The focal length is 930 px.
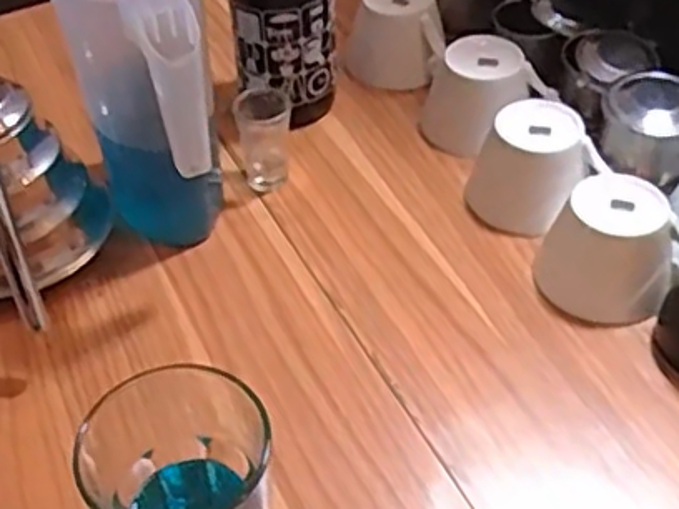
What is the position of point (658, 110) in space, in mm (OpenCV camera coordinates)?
(229, -104, 690)

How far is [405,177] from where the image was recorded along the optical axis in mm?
724

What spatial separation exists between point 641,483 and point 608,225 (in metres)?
0.162

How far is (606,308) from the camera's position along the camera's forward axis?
61.1cm

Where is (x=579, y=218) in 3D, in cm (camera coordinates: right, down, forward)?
(15.2, -2.3, 60.1)

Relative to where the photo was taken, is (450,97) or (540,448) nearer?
(540,448)

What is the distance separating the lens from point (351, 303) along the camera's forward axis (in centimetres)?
63.3

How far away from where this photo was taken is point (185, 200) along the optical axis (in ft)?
2.239

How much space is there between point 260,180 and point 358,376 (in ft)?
0.664

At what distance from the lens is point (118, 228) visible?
0.683 meters

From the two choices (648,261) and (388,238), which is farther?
(388,238)

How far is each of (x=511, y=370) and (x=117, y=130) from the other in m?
0.308

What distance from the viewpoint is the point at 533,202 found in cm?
67.1

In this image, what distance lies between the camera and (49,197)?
0.615 m

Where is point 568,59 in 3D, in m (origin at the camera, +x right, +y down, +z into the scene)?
(0.178, -0.153, 0.744)

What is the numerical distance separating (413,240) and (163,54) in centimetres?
24.1

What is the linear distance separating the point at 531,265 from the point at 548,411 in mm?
127

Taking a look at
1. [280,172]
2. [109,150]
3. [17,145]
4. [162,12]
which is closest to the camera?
[162,12]

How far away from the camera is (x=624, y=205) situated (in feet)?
2.013

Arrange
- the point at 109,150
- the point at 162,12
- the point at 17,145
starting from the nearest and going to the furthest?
1. the point at 162,12
2. the point at 17,145
3. the point at 109,150

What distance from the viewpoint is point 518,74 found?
730 millimetres

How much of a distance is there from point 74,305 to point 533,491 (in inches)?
12.89
